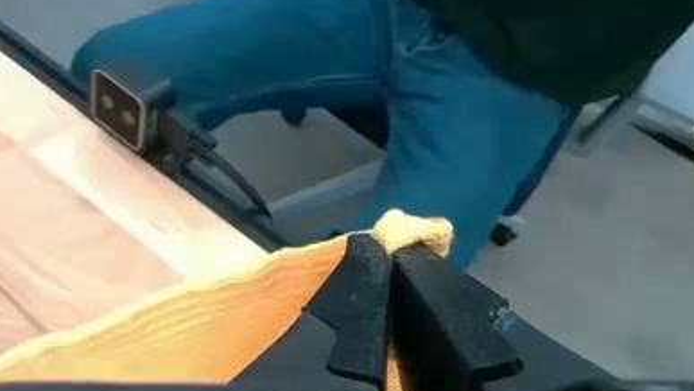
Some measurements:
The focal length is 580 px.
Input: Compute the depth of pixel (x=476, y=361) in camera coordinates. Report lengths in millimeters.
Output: Estimated at 64 mm.
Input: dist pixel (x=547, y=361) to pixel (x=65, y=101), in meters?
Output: It comes to 0.395 m.
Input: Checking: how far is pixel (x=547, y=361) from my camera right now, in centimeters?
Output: Approximately 6.3 cm.
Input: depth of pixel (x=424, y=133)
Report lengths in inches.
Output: That's 26.2 in.
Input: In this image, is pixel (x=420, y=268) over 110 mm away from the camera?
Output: no
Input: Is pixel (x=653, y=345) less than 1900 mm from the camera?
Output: yes
